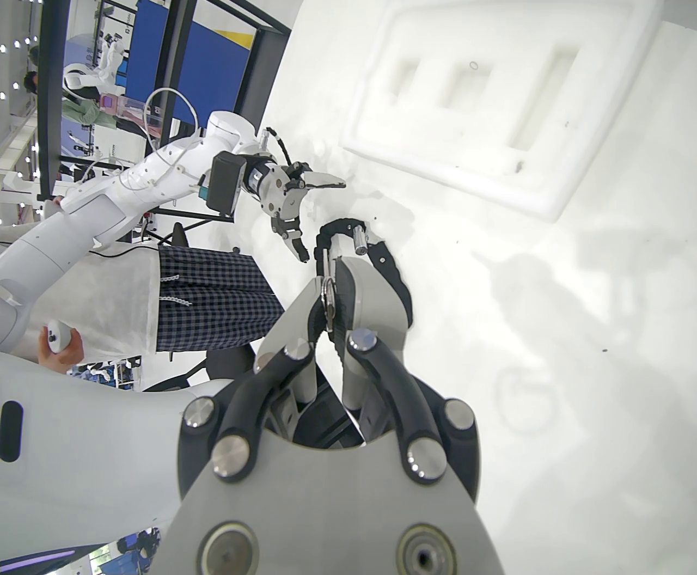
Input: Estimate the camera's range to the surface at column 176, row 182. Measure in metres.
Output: 0.448
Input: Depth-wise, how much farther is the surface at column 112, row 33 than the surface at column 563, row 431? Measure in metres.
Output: 2.382
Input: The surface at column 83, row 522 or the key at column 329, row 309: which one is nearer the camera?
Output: key at column 329, row 309
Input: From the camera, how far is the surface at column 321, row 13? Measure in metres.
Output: 0.486
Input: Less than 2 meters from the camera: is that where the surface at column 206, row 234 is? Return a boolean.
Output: False
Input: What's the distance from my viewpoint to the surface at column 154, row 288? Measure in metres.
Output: 0.714
